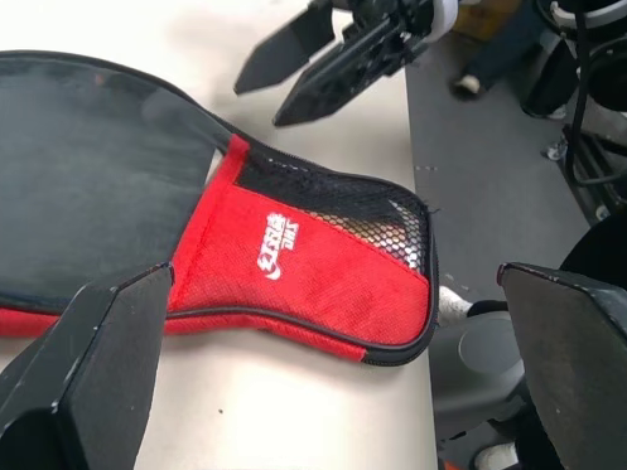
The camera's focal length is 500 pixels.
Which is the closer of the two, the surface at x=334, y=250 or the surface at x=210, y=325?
The surface at x=210, y=325

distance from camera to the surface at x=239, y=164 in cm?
Approx. 26.3 centimetres

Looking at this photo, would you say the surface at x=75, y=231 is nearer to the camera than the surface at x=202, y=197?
Yes

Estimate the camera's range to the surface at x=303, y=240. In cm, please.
Approx. 23.4 centimetres

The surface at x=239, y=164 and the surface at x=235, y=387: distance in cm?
Approx. 11.8 centimetres

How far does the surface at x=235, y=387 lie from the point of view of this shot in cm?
Approx. 19.7 centimetres

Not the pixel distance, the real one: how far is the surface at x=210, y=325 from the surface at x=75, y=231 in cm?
Approx. 6.9 centimetres

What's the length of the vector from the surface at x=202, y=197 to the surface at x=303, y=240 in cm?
Approx. 5.2 centimetres

